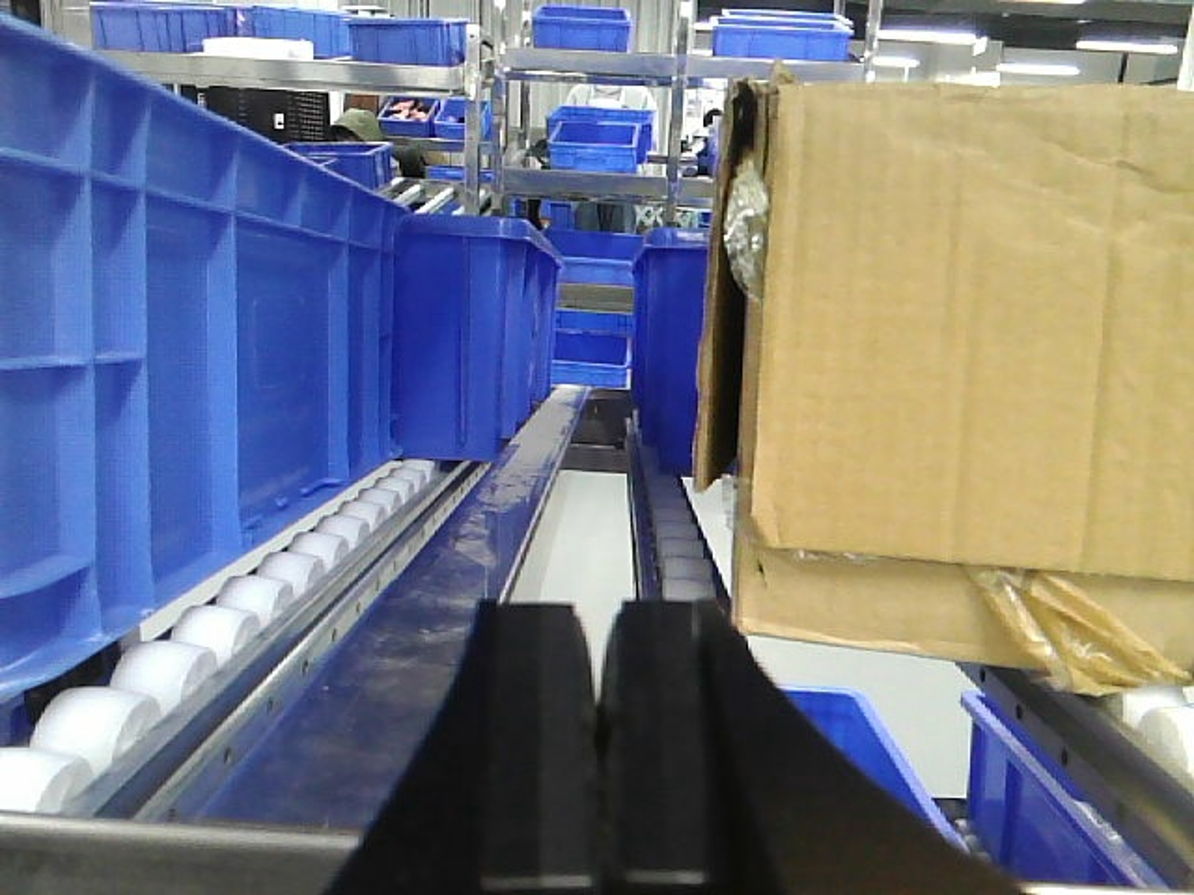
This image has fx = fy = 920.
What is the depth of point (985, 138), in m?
0.298
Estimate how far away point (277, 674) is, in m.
0.320
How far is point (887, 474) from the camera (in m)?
0.309
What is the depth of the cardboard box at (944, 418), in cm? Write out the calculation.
Physical span ≈ 19.0 cm
Endpoints: (944, 86), (944, 657)
Span in the image = 657 − 86 = 571 px
Distance from the camera = focal length × physical span / span in the image = 920 × 19.0 / 571 = 30.6 cm
